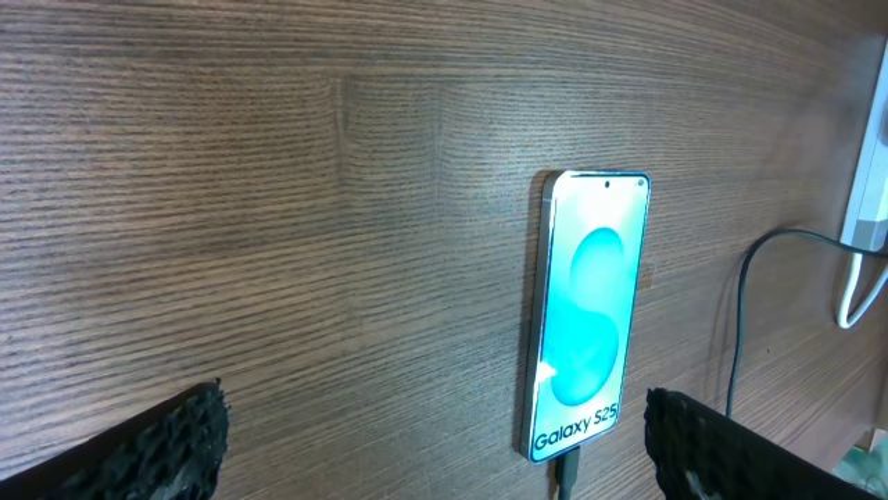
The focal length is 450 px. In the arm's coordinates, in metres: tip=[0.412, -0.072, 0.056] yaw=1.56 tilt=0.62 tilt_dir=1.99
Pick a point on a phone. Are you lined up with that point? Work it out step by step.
Phone: at (593, 217)
Where the gripper would land if lowered vertically: (328, 313)
Gap right in the picture ≈ 0.124 m
Gap up in the picture ≈ 0.026 m
Picture right, in the arm's axes = (cos(yaw), sin(yaw)) = (cos(1.56), sin(1.56)) = (0.011, 1.000)
Picture up, in the arm's axes = (-sin(yaw), cos(yaw)) = (-1.000, 0.011)
Move = gap right × picture right + gap up × picture up = 0.124 × (0.011, 1.000) + 0.026 × (-1.000, 0.011) = (-0.025, 0.124) m
New position = tip + move = (0.412, -0.072) + (-0.025, 0.124) = (0.387, 0.052) m
Distance to move = √((-0.025)² + 0.124²) = 0.126 m
Lined up (within 0.02 m)? 0.126 ≥ 0.02, so no
